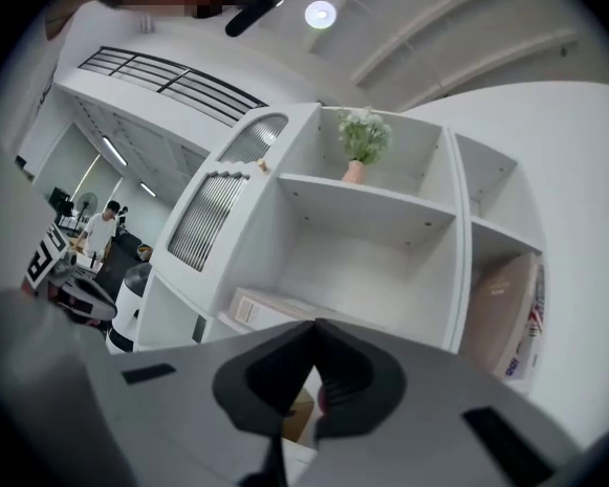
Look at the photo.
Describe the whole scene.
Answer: A dark gripper at the bottom of the view points toward a white cabinet with open shelves and ribbed door panels. A pinkish vase of white flowers and greenery sits on an upper shelf, and flat box-like items rest on lower ones. On the left, a person in a light top stands in the background below an upper level with a dark railing.
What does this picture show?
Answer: A wide-angle view past a gripper shows a white shelving unit with a small vase of white flowers on it, in a bright room where a person stands in the background.
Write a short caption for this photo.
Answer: A gripper faces a white shelf unit holding a vase of white flowers.
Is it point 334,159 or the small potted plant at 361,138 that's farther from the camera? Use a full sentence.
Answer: Out of point 334,159 and the small potted plant at 361,138, the one further from the camera is point 334,159.
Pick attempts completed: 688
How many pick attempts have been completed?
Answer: 688 pick attempts have been completed.
